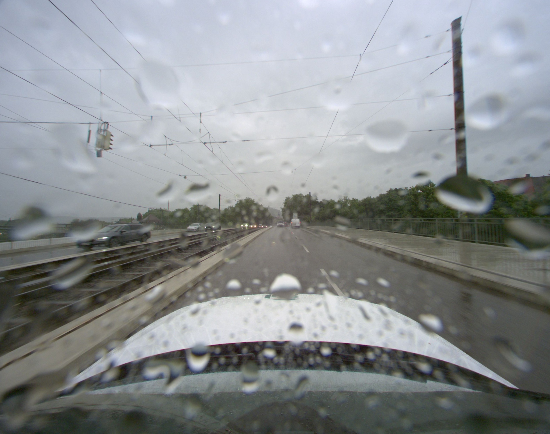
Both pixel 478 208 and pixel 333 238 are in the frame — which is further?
pixel 478 208

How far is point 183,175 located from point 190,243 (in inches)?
680

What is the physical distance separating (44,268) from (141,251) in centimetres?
312

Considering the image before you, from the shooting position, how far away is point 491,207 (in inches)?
1149

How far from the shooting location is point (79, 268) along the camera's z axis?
21.4 feet

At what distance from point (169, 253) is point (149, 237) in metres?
9.08

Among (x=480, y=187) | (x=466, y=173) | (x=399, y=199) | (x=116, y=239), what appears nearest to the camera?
(x=466, y=173)

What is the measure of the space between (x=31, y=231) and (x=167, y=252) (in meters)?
17.3

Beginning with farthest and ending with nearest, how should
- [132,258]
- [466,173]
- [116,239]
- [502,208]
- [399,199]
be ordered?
1. [399,199]
2. [502,208]
3. [116,239]
4. [466,173]
5. [132,258]

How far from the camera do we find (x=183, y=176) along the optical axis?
26684 millimetres

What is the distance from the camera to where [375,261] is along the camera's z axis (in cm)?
714

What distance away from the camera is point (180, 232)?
32039 mm

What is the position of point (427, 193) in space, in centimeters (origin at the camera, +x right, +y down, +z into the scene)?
(3423, -499, 4744)

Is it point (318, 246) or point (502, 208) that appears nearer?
point (318, 246)

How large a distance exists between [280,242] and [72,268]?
379 inches

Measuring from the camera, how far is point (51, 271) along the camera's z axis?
5758 millimetres

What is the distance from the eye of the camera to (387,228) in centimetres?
1789

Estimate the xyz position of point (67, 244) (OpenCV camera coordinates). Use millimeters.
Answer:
(-15777, 2076, 15363)

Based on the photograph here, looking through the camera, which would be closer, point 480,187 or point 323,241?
point 323,241

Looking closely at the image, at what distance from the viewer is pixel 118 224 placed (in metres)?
25.8

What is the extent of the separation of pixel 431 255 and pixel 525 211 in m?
37.9

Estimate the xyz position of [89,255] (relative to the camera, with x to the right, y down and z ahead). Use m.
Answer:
(-7.87, 1.64, 8.55)

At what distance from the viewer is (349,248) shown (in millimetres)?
10158
